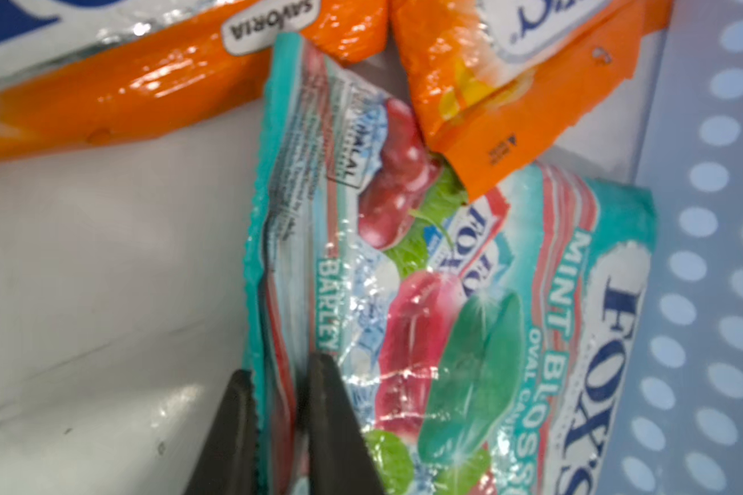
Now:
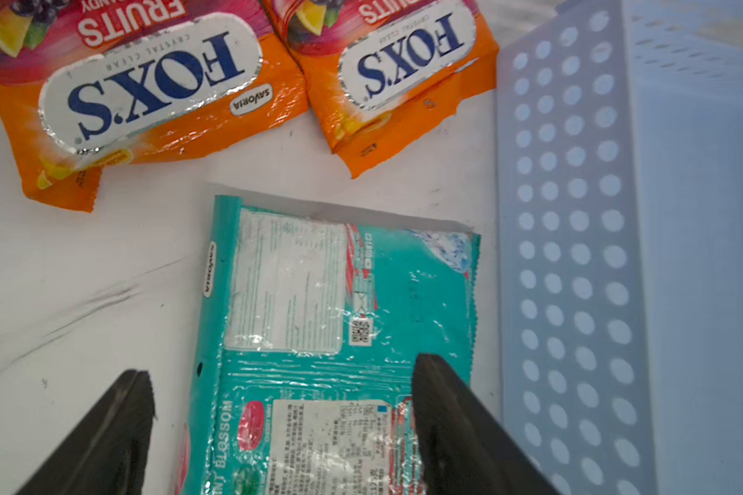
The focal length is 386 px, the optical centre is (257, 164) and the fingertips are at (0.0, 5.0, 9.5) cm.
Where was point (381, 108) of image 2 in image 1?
[529, 60]
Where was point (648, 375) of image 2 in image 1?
out of view
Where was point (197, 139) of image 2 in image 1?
[142, 106]
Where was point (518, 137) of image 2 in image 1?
[705, 126]
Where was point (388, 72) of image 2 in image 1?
out of view
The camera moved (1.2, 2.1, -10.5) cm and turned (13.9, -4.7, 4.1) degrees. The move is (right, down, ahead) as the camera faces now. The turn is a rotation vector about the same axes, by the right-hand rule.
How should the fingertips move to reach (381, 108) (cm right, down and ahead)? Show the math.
Match in image 1: (529, 60)
Lens distortion: small
Corrected for the turn = (529, 60) rotated by (-13.9, 4.7, -4.1) degrees = (561, 132)
Shift in x = 561 - 381 = 180 px
Pixels from centre = 561 - 257 = 304 px
Depth = (focal length * move right - pixels from centre * move ahead) / shift = (386 * 1.2 - 304 * (-10.5)) / 180 = (463.2 - (-3192)) / 180 = 3655.2 / 180 = 20.3 cm
Right of the camera ~ 6.5 cm
Down from the camera ~ -2.7 cm
Offset = (right, down, depth) - fingertips = (6.5, -2.7, 20.3) - (0.0, 5.0, 9.5) = (6.5, -7.7, 10.8) cm
Is that point where the fingertips would close? no
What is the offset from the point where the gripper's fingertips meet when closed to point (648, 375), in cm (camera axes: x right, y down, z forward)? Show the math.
Match in image 1: out of view, so can't triangulate
Depth by eye ~ 15.3 cm
Right of the camera ~ 15.6 cm
Down from the camera ~ 7.9 cm
Offset = (right, down, depth) - fingertips = (15.6, 7.9, 15.3) - (0.0, 5.0, 9.5) = (15.6, 2.9, 5.8) cm
Is that point where the fingertips would close? no
